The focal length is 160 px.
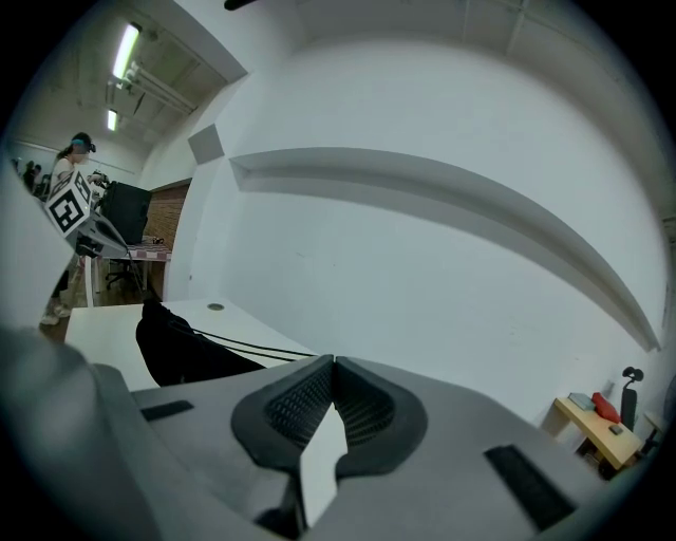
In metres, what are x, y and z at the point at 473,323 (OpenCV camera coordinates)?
(0.536, 0.195, 0.506)

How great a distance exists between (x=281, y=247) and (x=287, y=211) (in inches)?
7.25

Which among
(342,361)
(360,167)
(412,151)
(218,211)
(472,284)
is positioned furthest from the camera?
(218,211)

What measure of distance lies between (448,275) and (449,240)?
13.7 cm

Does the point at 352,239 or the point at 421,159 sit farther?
the point at 352,239

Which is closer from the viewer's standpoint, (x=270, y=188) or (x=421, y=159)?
(x=421, y=159)

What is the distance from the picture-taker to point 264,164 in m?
0.74

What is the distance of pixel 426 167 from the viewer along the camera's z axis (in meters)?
0.47

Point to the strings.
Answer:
(248,346)

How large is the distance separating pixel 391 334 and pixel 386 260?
29.7 centimetres

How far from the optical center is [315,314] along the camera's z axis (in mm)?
692

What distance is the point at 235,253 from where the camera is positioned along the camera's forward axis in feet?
2.78

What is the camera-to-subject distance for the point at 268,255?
2.527ft

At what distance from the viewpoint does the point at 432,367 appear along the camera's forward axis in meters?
0.55

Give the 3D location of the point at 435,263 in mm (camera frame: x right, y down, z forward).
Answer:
(374, -43, 557)

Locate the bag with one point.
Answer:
[181,350]

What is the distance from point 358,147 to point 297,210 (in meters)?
0.40

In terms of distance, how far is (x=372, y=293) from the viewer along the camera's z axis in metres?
0.62

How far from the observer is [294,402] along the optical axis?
6.0cm
